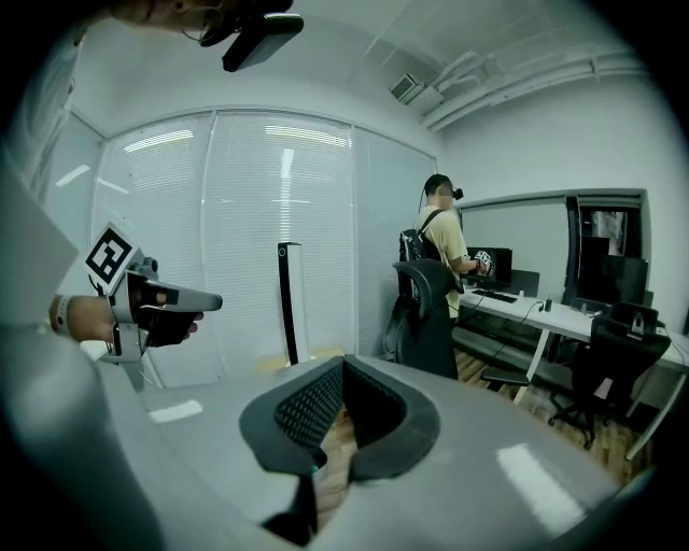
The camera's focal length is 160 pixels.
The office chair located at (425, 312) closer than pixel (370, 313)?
Yep.
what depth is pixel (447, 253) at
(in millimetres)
Estimated at 878 millimetres.
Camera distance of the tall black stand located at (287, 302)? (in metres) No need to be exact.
Roughly 0.91 metres from the viewpoint.
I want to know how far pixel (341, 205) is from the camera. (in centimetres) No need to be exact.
Estimated at 127 centimetres.
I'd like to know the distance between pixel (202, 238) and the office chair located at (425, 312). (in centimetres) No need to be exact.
Estimated: 129 centimetres.
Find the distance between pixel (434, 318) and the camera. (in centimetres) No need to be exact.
Around 52 centimetres.
